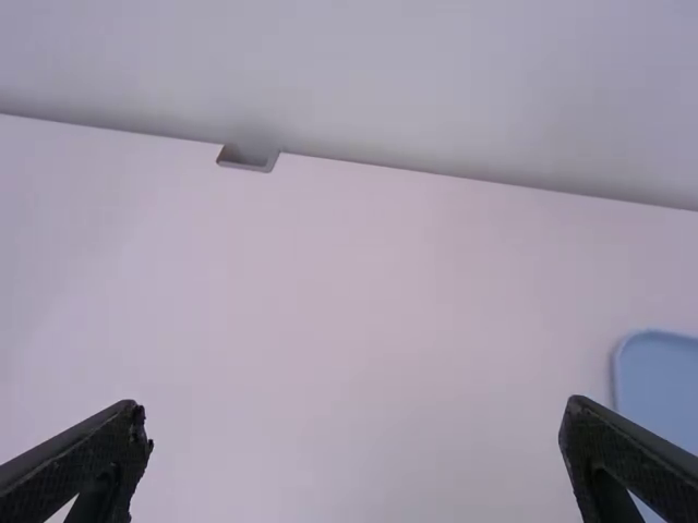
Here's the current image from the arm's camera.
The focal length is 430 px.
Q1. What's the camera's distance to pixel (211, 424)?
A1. 31 centimeters

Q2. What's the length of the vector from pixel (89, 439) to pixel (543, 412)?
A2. 31 centimeters

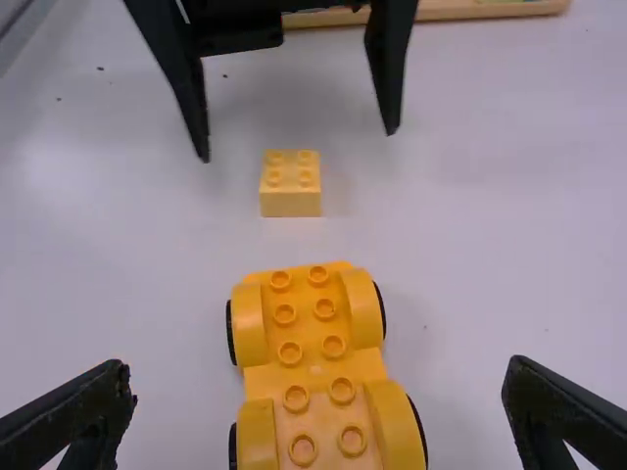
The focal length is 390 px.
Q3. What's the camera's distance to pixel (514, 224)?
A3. 21 centimeters

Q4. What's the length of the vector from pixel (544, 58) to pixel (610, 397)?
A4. 29 centimeters

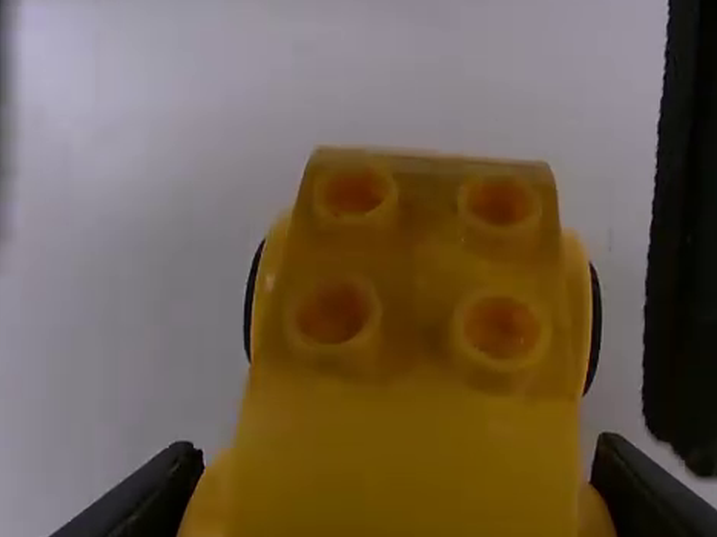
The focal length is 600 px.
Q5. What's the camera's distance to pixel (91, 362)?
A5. 13 centimeters

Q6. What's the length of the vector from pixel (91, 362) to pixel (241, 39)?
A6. 12 centimeters

